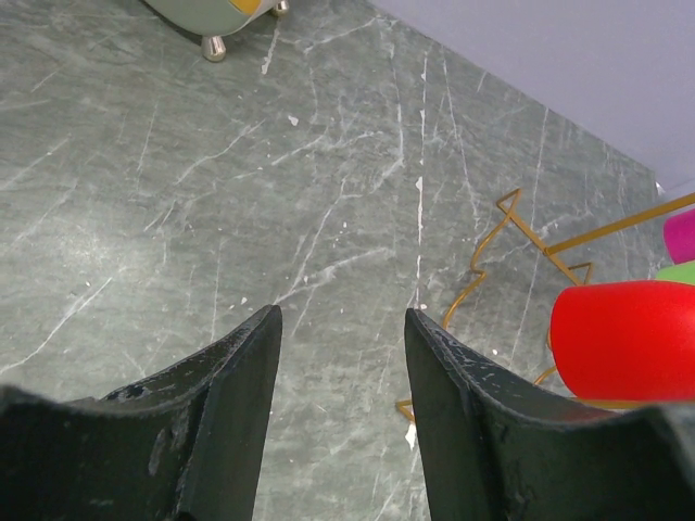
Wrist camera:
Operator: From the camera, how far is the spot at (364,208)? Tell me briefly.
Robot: Estimated at 49.3 cm.
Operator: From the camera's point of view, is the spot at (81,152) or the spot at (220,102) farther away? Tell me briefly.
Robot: I think the spot at (220,102).
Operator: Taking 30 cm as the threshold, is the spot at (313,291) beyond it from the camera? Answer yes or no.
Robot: yes
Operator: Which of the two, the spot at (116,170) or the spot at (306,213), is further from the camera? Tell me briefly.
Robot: The spot at (306,213) is further away.
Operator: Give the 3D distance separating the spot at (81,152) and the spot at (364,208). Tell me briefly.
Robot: About 28.3 cm apart.
